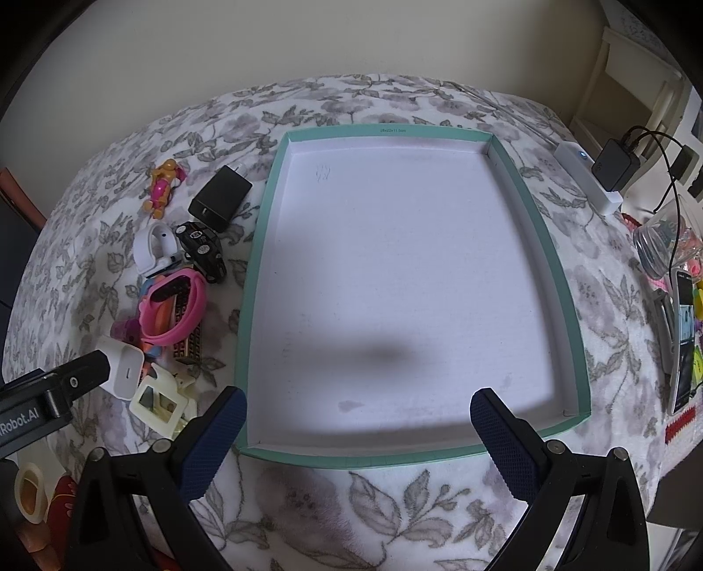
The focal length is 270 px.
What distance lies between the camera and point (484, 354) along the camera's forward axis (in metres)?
0.17

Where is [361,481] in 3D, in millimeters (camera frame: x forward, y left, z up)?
(146, -3, -109)

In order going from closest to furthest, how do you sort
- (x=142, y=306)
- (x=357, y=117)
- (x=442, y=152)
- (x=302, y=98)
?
(x=142, y=306) → (x=442, y=152) → (x=357, y=117) → (x=302, y=98)

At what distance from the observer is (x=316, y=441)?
0.514 ft

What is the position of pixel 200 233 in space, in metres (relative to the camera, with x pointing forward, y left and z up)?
(0.195, 0.132, 0.065)

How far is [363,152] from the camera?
252 mm

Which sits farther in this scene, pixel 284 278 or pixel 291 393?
pixel 284 278

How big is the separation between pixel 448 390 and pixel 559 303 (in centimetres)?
11.2

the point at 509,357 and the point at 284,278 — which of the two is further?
the point at 284,278

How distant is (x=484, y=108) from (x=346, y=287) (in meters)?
0.38

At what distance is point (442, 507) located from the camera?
135 millimetres

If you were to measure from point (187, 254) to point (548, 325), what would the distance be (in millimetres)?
320

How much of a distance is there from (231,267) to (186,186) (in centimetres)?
16.3

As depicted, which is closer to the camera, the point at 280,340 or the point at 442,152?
the point at 280,340

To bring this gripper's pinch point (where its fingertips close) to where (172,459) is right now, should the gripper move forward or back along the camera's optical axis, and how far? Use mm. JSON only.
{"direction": "back", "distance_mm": 72}

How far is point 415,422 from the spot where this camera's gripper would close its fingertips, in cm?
5.9

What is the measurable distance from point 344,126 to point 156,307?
0.24 metres

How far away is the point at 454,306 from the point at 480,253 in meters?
0.06

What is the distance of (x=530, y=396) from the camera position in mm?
157

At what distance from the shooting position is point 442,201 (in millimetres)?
221

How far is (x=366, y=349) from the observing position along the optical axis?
0.582ft

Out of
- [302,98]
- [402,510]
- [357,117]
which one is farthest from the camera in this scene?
[302,98]

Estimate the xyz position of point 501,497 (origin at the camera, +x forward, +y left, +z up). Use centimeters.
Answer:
(13.3, -10.1, -13.0)

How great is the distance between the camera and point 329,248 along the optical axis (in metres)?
0.21

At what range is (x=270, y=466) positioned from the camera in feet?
0.50

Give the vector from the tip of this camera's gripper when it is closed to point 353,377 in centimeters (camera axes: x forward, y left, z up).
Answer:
(4.2, 0.3, -0.8)

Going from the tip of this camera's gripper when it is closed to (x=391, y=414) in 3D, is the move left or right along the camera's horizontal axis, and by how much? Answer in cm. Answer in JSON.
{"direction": "right", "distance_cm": 2.1}
